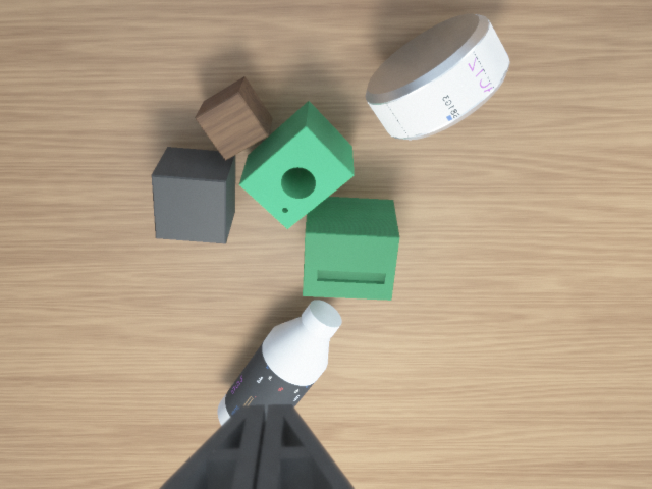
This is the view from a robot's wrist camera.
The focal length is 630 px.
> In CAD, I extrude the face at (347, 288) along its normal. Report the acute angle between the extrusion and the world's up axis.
Approx. 0°
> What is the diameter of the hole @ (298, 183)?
Approx. 0.02 meters
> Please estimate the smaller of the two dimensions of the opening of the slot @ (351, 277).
Approx. 0.01 meters
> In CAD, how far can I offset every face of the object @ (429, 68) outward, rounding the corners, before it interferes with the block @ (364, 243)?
Approx. 0.07 meters
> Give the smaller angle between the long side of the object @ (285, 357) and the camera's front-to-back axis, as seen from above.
Approx. 30°
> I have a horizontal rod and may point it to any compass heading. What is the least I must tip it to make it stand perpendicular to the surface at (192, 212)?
Approx. 90°
